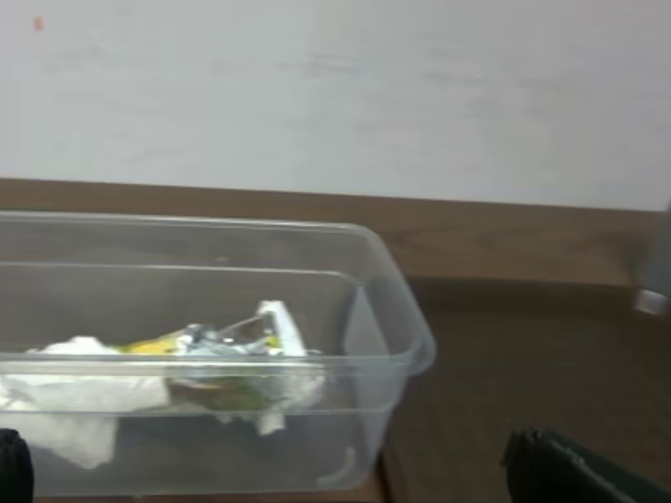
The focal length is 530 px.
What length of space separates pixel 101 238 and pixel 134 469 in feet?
0.453

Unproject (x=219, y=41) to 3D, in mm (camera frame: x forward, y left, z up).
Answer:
(533, 119, 214)

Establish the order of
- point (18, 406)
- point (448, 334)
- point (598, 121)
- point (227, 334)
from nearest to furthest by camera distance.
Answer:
point (18, 406)
point (227, 334)
point (448, 334)
point (598, 121)

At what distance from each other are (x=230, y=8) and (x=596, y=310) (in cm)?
43.7

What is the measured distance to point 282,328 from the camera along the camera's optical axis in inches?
11.81

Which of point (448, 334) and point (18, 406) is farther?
point (448, 334)

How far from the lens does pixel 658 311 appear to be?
0.482 metres

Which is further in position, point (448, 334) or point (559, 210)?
point (559, 210)

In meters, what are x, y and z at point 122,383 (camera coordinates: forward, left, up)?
(0.209, 0.088, -0.055)

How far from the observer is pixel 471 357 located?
39.4 centimetres

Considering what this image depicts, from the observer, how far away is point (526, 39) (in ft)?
1.919

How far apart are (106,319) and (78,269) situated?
40 mm

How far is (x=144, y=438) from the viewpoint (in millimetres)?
230

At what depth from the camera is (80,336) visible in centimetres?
33.2

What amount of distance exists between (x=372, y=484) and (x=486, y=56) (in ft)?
1.536

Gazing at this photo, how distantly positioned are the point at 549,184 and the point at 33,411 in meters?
0.613

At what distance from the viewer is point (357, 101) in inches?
23.05

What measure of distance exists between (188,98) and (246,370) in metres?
0.419

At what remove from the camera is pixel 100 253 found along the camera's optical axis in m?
0.310

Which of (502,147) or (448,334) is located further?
(502,147)

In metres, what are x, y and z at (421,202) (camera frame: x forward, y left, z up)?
(0.642, -0.098, 0.057)

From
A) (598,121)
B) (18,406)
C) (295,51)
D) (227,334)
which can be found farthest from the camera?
(598,121)

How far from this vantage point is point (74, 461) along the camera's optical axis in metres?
0.232
